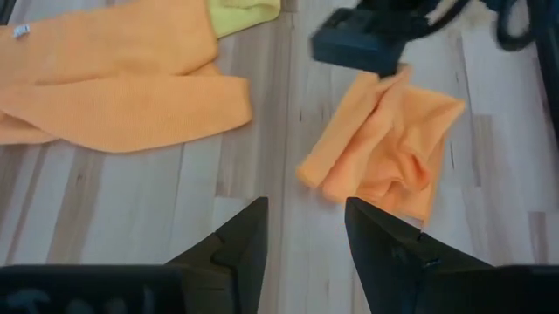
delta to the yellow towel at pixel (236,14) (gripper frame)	73 mm to the left, 106 mm up, 338 mm forward
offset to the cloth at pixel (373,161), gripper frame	90 mm to the right, 56 mm down, 193 mm forward
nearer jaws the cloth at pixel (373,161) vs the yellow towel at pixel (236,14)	The cloth
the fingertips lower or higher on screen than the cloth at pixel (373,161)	Lower
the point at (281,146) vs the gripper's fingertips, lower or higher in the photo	Higher
